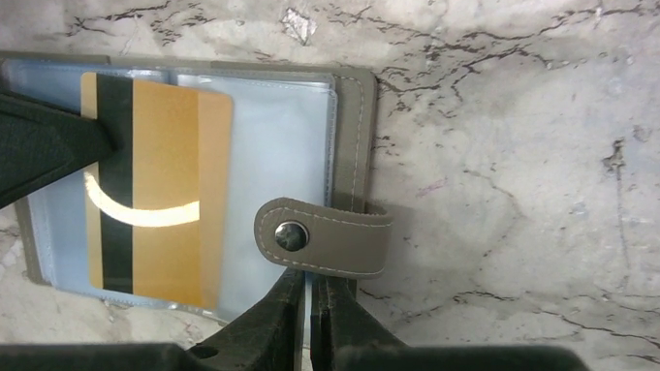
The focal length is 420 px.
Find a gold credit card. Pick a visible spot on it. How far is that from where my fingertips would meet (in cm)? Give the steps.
Where the fingertips would meet: pixel (311, 272), depth ≈ 14.9 cm
Gold credit card: pixel (157, 186), depth ≈ 15.4 cm
Forward = object depth − fingertip depth = 15.4 − 14.9 = 0.5 cm
Right of the fingertips ≈ -5.7 cm
Down from the fingertips ≈ -3.1 cm
Distance = √(forward² + right² + down²) = √(0.5² + (-5.7)² + (-3.1)²) = 6.5 cm
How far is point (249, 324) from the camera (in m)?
0.090
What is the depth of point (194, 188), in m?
0.153
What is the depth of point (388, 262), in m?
0.145
